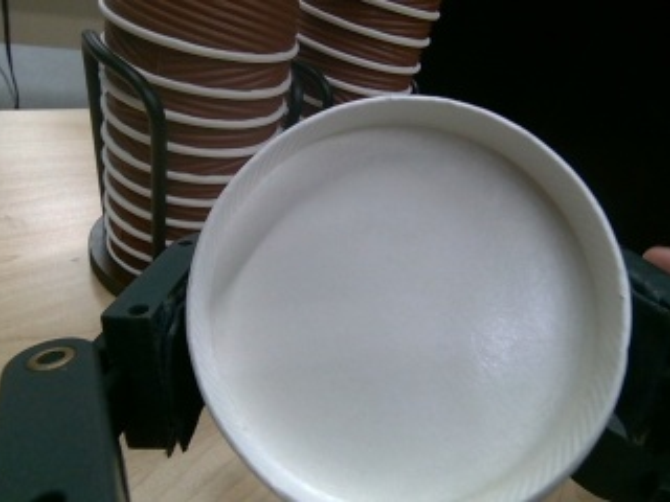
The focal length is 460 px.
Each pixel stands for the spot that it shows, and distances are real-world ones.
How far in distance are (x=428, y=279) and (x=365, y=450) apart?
0.106 feet

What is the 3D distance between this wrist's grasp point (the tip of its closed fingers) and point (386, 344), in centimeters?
3.2

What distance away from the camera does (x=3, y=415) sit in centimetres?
5.8

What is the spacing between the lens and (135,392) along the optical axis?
2.95 inches

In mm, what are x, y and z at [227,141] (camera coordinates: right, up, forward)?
(-49, 50, 208)

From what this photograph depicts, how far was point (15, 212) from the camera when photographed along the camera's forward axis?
287mm

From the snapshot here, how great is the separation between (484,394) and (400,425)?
0.051 feet

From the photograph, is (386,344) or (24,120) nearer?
(386,344)

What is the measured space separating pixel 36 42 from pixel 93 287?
140.0 cm

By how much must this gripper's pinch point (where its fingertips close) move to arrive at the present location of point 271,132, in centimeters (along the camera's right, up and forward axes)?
(-4.4, 6.7, 11.7)

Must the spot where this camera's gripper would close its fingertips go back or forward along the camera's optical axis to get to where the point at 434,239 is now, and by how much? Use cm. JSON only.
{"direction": "back", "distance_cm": 2.7}

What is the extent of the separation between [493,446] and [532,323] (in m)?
0.02

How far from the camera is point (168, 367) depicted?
76mm

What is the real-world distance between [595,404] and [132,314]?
2.89 inches

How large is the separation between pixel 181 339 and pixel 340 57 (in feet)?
0.70

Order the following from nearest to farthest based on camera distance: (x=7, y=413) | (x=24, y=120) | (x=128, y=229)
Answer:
(x=7, y=413) < (x=128, y=229) < (x=24, y=120)

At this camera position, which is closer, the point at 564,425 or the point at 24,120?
the point at 564,425

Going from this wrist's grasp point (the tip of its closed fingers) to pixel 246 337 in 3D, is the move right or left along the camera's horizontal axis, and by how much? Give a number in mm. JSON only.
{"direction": "left", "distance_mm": 28}

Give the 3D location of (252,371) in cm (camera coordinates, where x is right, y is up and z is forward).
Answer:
(-1.5, -2.1, 8.1)

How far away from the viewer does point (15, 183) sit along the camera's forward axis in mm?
310

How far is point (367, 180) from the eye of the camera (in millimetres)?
88

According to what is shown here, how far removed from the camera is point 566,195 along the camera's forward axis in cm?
8.2

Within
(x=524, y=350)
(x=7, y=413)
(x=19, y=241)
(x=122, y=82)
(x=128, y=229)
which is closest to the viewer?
(x=7, y=413)

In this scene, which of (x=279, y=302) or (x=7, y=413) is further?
(x=279, y=302)

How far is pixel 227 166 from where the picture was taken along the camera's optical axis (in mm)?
217

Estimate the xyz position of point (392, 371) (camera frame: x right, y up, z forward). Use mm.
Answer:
(10, -22, 82)

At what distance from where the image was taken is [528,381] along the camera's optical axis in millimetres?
77
